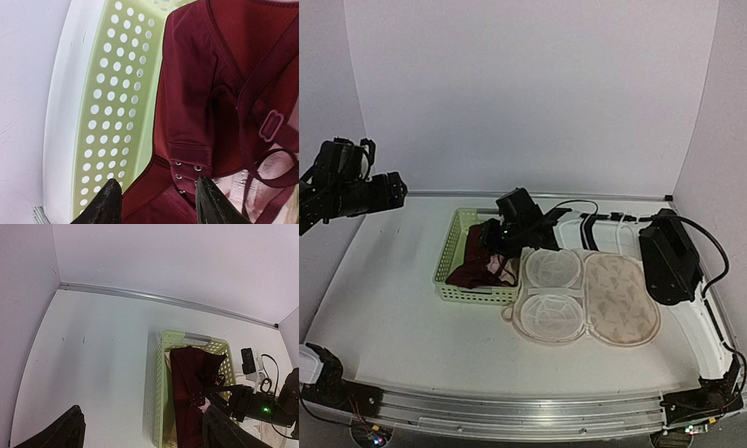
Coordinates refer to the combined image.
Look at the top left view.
**Question:** aligned with the small smooth slider located at 271,124 within 37 millimeters? Yes or no?
**Answer:** no

**Question:** If the hand keeps moving straight where it points, how far until the fingertips are level with the small smooth slider located at 271,124? Answer in millimeters. Tell me briefly.
**Answer:** Approximately 5 millimeters.

**Question:** From fingertips to the bra located at 217,96, what's the distance? Answer in millimeters. Tell me briefly.
**Answer:** Approximately 68 millimeters.

**Question:** what's the in-plane offset to the basket located at 112,85 from the tool tip's line
Answer in millimeters. Tell me briefly.
**Answer:** 45 millimeters left and 13 millimeters up in the gripper frame.

**Question:** How far forward, along the gripper's axis, is the basket located at 112,85 from the tips of the jaws? Answer in millimeters. Tell me briefly.
**Answer:** 104 millimeters more.

